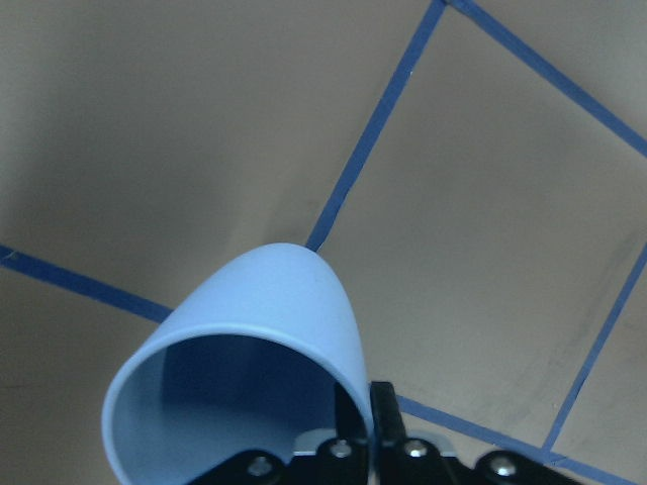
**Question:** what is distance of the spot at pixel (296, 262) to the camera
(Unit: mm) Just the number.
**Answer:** 196

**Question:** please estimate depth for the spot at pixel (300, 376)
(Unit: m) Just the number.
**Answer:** 0.208

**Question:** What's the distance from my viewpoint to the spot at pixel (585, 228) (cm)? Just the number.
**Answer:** 32.6

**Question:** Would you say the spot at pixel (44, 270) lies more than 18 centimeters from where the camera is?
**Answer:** yep

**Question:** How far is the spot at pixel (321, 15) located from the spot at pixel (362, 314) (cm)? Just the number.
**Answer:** 17.2

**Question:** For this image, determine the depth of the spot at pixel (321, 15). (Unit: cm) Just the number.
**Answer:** 25.0

